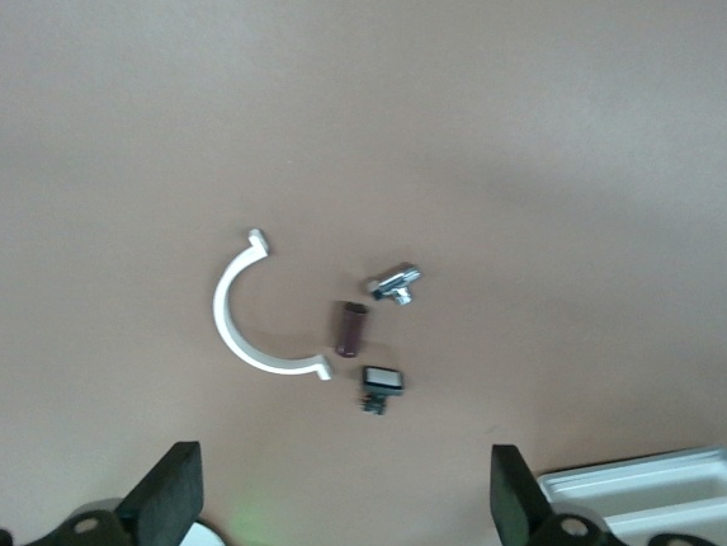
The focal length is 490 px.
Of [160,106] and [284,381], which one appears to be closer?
[160,106]

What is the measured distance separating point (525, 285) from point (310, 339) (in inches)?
10.73

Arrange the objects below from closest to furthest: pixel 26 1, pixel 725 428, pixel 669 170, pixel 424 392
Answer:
pixel 26 1 < pixel 669 170 < pixel 424 392 < pixel 725 428

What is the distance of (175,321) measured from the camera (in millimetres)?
592

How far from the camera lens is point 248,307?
58.9cm

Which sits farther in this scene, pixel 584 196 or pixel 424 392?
pixel 424 392

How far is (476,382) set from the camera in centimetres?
64.0

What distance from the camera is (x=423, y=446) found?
0.672m

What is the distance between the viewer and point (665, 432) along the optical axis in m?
0.685

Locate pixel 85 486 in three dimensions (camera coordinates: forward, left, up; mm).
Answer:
(671, 381, -293)

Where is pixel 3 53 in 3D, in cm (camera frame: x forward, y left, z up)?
(48.7, 34.7, 21.1)

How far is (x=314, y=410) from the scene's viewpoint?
64.4 centimetres

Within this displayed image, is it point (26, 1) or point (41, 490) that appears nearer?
point (26, 1)

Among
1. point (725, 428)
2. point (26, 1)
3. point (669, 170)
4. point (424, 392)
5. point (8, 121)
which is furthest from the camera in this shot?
point (725, 428)

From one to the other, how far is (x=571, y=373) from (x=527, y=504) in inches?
23.02

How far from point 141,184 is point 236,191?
0.330ft

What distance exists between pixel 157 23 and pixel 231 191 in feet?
0.563

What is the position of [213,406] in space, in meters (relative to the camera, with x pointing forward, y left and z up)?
(0.636, 0.193, -0.174)

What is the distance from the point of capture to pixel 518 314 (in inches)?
23.93

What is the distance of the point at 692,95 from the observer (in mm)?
524

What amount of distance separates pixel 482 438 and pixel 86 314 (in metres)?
0.532

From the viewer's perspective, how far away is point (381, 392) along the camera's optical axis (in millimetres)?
603

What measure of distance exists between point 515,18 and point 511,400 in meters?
0.459
